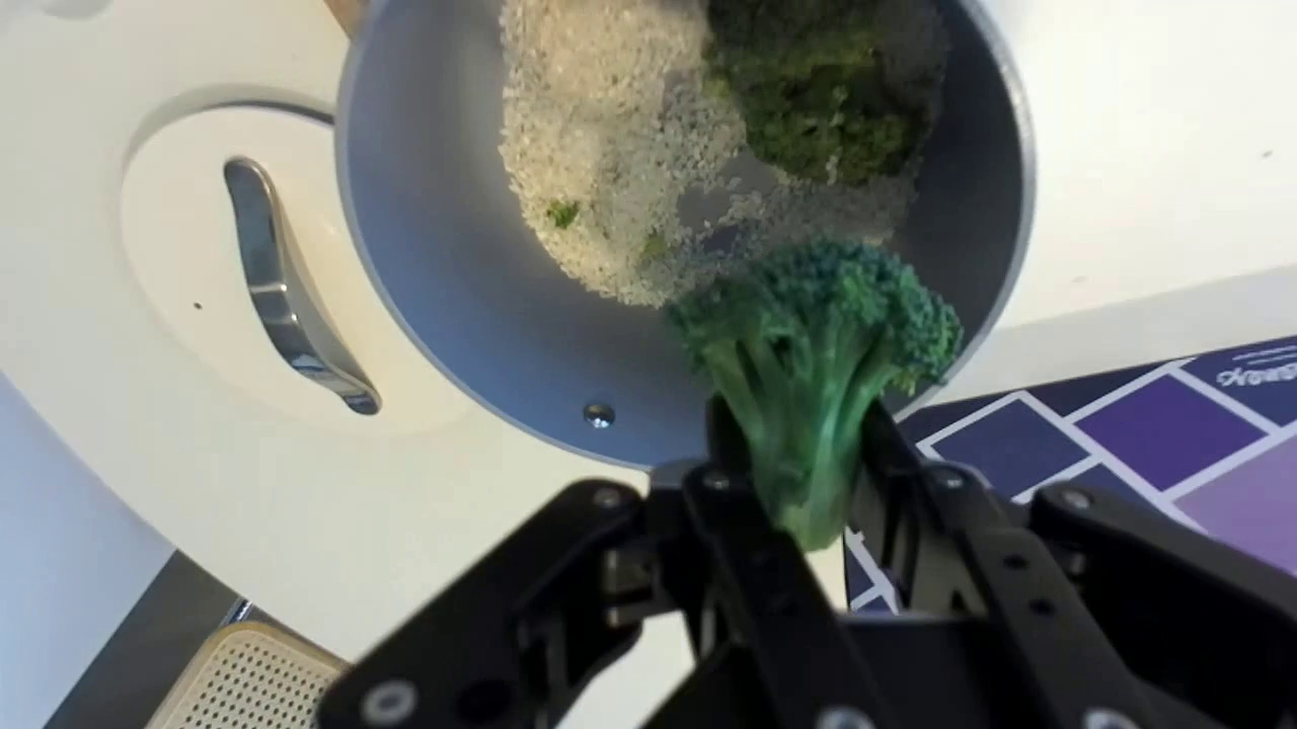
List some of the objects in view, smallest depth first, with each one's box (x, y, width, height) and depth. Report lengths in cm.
- gray cooking pot: [336, 0, 699, 466], 27.3 cm
- purple patterned mat: [846, 337, 451, 274], 31.1 cm
- white rice: [500, 0, 446, 306], 31.5 cm
- beige perforated basket: [146, 622, 199, 107], 106.6 cm

